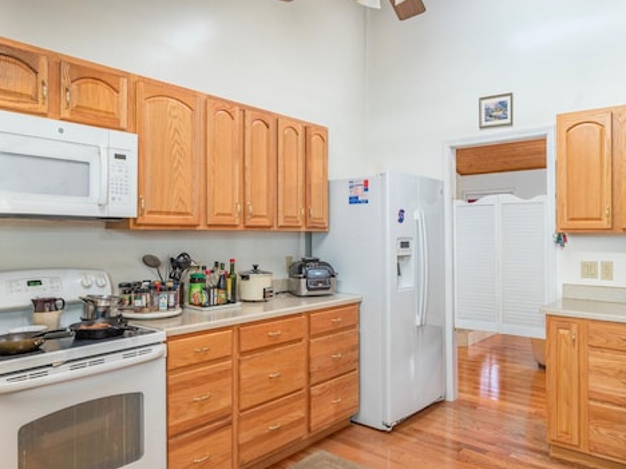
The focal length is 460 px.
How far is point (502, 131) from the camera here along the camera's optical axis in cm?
344

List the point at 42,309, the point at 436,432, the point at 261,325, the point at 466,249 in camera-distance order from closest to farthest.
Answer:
the point at 42,309 < the point at 261,325 < the point at 436,432 < the point at 466,249

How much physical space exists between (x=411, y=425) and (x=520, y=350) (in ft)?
9.01

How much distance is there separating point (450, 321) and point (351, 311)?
1.05m

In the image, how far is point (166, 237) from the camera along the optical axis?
291 cm

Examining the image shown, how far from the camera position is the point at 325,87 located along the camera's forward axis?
4001 millimetres

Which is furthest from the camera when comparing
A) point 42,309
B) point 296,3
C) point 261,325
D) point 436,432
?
point 296,3

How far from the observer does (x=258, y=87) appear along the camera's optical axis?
350 cm

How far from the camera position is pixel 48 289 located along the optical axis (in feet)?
7.61

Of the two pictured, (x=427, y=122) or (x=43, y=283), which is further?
(x=427, y=122)

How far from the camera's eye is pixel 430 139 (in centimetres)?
388

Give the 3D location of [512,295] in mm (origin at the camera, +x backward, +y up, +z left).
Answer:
(-4445, -609, -1985)

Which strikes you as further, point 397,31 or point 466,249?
point 466,249

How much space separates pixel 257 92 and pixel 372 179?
111 cm

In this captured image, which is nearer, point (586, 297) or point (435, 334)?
point (586, 297)

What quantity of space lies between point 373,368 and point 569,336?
128cm

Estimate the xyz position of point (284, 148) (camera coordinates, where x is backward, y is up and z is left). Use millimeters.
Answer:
(-3243, 600, 196)

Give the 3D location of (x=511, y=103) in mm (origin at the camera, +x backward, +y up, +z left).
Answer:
(-3408, 993, -1507)

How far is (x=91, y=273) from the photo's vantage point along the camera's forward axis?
249 cm

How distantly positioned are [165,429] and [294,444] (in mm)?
992

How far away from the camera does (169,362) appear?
2.20 metres

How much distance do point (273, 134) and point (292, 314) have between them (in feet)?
4.05

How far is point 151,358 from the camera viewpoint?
6.87ft
